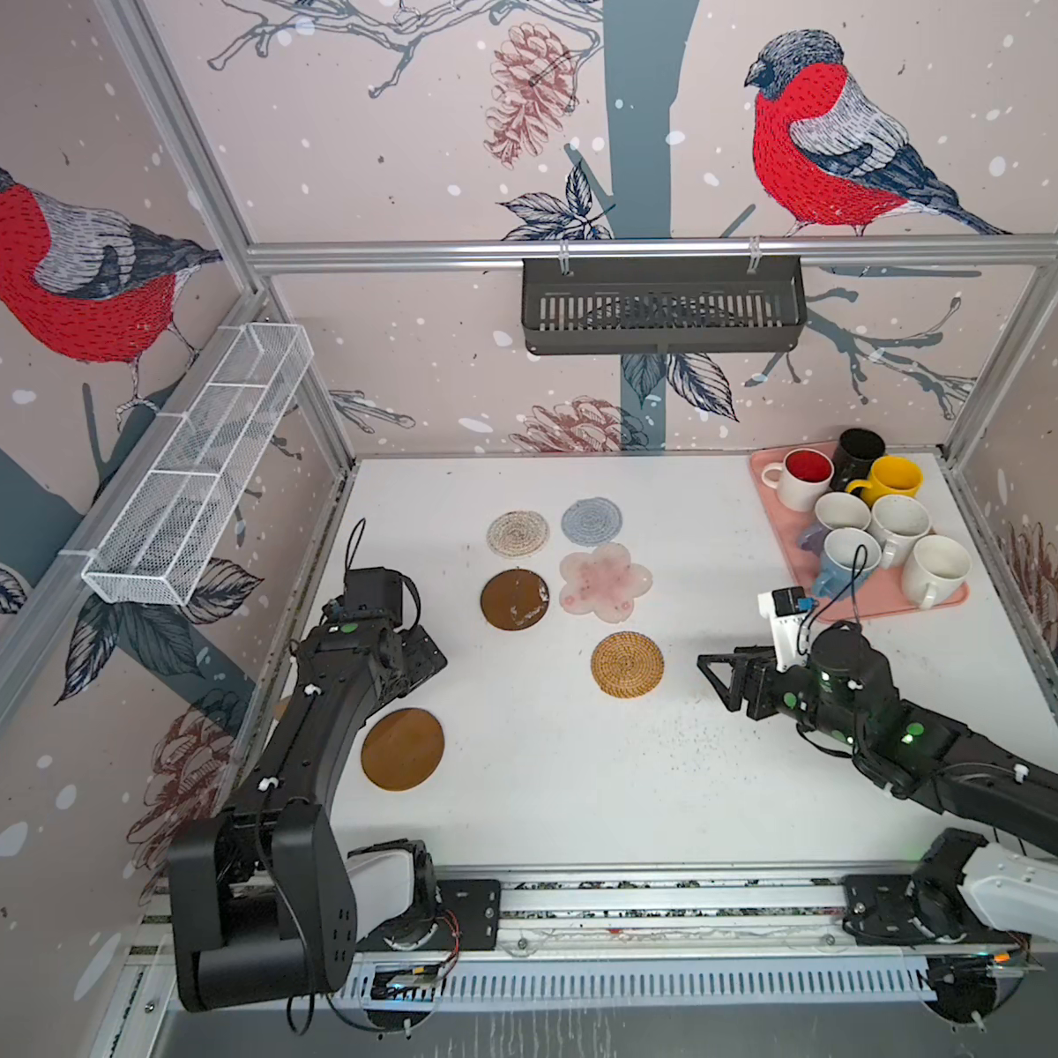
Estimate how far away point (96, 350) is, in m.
0.710
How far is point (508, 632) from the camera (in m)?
1.002
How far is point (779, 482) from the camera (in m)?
1.136
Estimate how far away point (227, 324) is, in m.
0.909
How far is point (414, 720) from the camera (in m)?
0.895
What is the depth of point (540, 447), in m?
1.270
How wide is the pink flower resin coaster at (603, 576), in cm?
14.8
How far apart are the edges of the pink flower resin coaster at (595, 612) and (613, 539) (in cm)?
13.6
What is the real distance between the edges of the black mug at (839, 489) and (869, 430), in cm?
12.5
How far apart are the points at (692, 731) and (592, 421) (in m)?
0.600
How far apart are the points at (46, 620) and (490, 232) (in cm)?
71.1
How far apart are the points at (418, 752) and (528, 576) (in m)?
0.308
